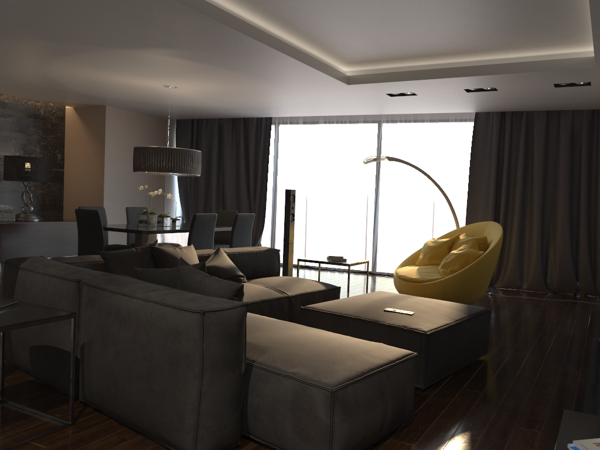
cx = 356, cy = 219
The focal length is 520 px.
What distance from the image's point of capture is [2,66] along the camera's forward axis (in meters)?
5.72

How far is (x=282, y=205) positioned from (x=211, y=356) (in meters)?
6.79

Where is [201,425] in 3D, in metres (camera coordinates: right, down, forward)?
(-0.66, 0.88, 2.20)

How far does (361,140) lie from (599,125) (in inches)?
138

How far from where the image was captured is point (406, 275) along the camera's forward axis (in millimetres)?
5718

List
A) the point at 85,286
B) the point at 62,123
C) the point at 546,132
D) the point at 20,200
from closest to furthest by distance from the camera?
the point at 85,286
the point at 546,132
the point at 20,200
the point at 62,123

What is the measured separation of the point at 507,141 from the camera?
23.7 feet

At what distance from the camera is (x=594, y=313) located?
595 centimetres

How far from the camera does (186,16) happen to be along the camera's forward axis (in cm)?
387

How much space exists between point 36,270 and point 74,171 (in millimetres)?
5917

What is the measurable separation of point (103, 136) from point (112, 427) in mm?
6567

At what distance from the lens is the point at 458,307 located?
386 cm

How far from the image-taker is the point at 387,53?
5.26 meters

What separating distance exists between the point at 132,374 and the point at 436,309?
2057mm

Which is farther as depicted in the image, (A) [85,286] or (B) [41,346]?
(B) [41,346]

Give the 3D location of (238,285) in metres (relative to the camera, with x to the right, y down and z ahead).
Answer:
(-0.59, 0.33, 2.59)

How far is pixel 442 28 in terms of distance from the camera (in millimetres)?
4440

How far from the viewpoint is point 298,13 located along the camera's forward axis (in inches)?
167

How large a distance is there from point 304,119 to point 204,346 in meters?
6.95

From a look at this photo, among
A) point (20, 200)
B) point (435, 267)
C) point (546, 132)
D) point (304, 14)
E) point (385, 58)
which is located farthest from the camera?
point (20, 200)

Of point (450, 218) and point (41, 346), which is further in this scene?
point (450, 218)

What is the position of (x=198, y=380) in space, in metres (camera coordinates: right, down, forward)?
(-0.68, 0.68, 2.20)

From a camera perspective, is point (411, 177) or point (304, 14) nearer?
point (304, 14)
